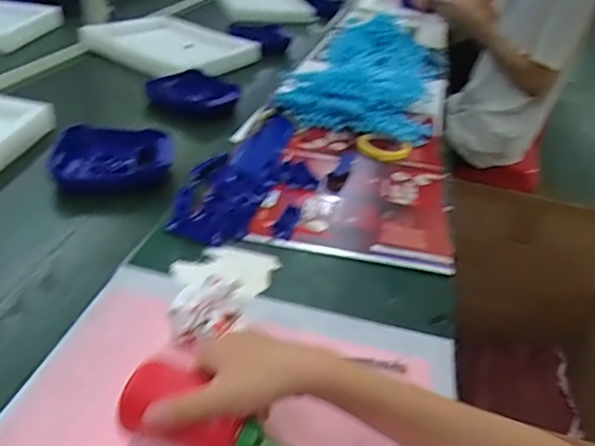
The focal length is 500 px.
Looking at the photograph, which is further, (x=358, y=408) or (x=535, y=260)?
(x=535, y=260)

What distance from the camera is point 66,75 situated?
4.421 feet

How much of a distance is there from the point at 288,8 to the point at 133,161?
115.3 centimetres

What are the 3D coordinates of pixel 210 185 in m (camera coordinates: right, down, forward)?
(-0.136, -0.059, 0.776)

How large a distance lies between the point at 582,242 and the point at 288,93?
77.8 cm

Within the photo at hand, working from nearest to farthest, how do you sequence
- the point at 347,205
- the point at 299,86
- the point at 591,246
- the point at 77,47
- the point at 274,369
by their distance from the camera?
1. the point at 274,369
2. the point at 347,205
3. the point at 299,86
4. the point at 591,246
5. the point at 77,47

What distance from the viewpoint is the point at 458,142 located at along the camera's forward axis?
1.448 metres

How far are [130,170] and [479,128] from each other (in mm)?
1062

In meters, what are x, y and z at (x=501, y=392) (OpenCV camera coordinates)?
(0.543, 0.452, 1.326)

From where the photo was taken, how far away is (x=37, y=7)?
1396 millimetres

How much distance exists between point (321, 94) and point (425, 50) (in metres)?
0.585

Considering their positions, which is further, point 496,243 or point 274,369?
point 496,243

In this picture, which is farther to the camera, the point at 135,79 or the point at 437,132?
the point at 135,79

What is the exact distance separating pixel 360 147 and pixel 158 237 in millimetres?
441

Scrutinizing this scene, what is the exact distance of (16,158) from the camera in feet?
2.958

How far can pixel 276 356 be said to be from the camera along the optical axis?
1.255 feet

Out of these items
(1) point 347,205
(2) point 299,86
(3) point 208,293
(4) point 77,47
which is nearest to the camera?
(3) point 208,293

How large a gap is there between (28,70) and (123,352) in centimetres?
121.7

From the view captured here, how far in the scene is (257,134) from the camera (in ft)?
3.101

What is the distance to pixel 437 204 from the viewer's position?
0.826m

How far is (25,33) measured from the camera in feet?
4.620

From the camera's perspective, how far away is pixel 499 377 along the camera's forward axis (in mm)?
1334

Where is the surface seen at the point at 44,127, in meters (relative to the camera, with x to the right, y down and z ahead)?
(-0.454, -0.171, 0.893)
